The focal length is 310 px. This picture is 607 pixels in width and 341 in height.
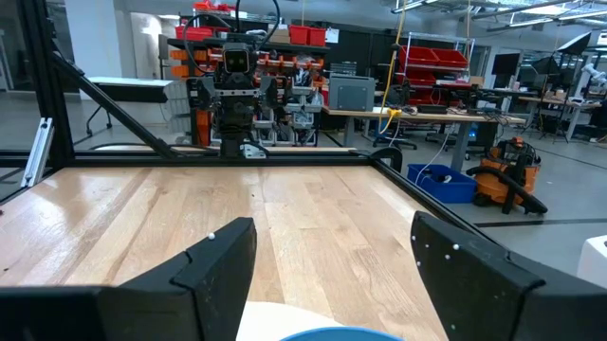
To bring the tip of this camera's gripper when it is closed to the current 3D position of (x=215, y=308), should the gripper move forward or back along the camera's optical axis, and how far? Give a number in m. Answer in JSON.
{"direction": "back", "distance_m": 0.040}

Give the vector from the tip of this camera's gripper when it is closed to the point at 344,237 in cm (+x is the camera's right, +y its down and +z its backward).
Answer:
(4.8, 7.6, -34.3)

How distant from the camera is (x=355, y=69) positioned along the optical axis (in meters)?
3.403

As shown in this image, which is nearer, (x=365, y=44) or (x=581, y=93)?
(x=365, y=44)

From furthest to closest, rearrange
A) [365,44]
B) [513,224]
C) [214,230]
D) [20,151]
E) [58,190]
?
1. [365,44]
2. [513,224]
3. [20,151]
4. [58,190]
5. [214,230]

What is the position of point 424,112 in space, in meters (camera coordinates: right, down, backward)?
(1.024, -0.524, -2.621)

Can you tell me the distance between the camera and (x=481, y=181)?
2640 millimetres

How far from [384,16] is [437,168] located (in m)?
2.507

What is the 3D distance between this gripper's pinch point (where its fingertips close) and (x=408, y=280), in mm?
299

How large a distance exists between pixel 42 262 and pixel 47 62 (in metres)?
0.421

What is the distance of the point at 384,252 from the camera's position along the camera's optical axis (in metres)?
0.418

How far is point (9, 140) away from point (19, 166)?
2967 millimetres

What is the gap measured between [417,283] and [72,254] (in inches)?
16.50

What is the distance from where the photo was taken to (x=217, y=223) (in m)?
0.467

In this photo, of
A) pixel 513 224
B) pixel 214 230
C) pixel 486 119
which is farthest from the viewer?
pixel 486 119

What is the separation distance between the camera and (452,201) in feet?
8.522

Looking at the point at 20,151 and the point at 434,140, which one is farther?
the point at 434,140

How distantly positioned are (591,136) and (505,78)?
2472 millimetres

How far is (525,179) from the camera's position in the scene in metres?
2.513

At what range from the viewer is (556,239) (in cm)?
212.6

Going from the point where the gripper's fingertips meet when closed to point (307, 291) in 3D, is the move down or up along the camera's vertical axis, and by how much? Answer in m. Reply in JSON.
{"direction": "down", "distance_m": 0.113}

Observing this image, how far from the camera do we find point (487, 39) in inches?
182.58

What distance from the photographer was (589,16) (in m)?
4.428

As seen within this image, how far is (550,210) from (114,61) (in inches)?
197.78

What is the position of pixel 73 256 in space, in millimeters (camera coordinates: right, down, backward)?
(-281, 101, -367)

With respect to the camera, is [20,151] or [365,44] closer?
[20,151]

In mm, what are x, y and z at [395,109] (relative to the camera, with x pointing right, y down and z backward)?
(735, -518, -2477)
